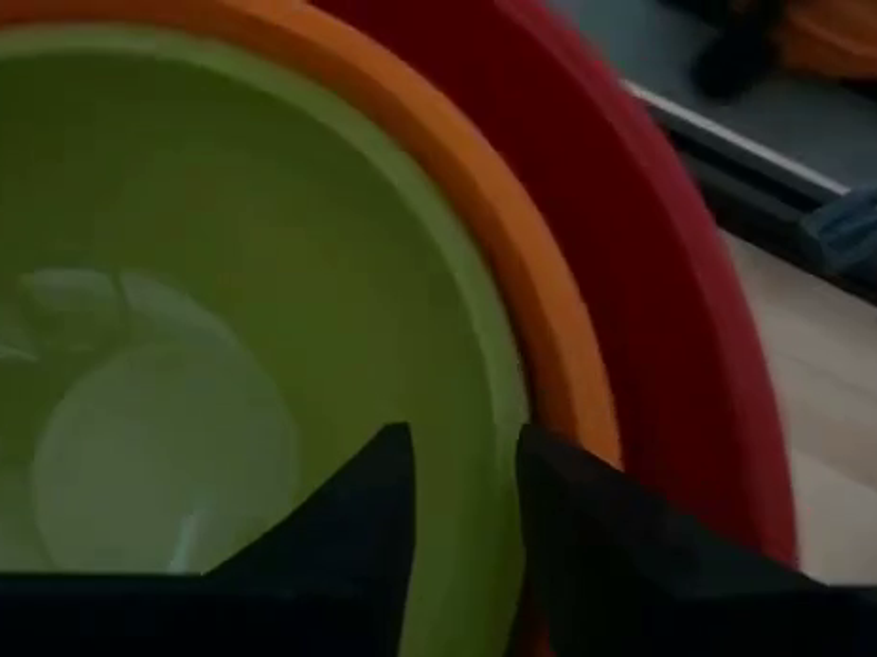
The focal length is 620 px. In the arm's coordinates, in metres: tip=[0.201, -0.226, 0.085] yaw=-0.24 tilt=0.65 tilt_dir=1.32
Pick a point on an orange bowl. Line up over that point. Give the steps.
Orange bowl: at (559, 313)
Where the gripper would land: (454, 454)
Error right in the image ≈ 0.016 m
Error up in the image ≈ 0.022 m
Image right, in the arm's axes = (cos(yaw), sin(yaw)) = (cos(-0.24), sin(-0.24)) = (0.971, -0.238)
Image up, in the arm's axes = (-sin(yaw), cos(yaw)) = (0.238, 0.971)
Move = error right · image right + error up · image up = 0.016 · (0.971, -0.238) + 0.022 · (0.238, 0.971) = (0.021, 0.018) m
New position = tip + move = (0.201, -0.226) + (0.021, 0.018) = (0.222, -0.208) m
Distance to move = √(0.021² + 0.018²) = 0.028 m
Lined up before the move (within 0.02 m)? 0.028 ≥ 0.02, so no
